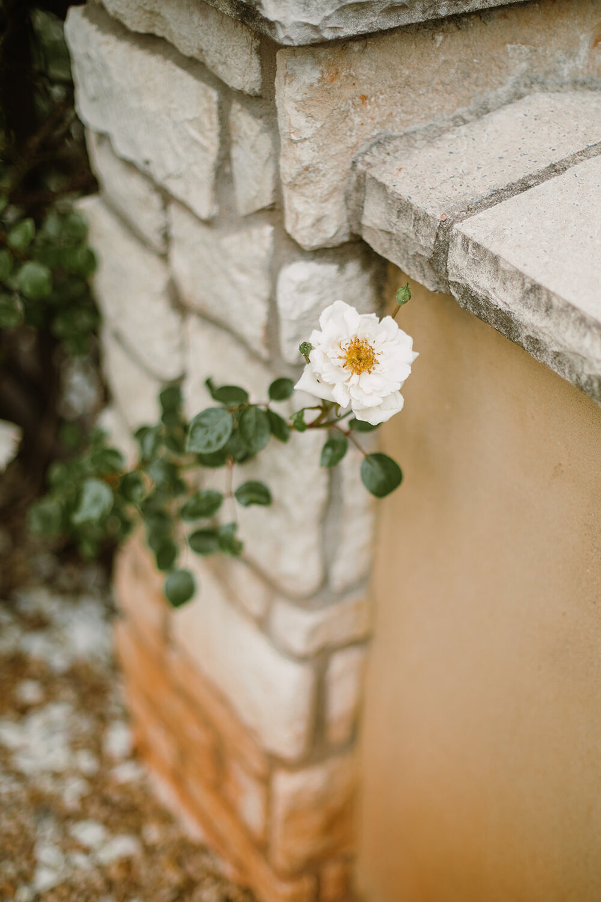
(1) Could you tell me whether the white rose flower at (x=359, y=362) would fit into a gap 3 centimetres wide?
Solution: no
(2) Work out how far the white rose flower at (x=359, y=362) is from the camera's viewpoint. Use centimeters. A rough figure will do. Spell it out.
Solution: fifty-six centimetres
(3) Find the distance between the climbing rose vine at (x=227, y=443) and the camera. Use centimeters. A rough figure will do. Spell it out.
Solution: sixty-seven centimetres
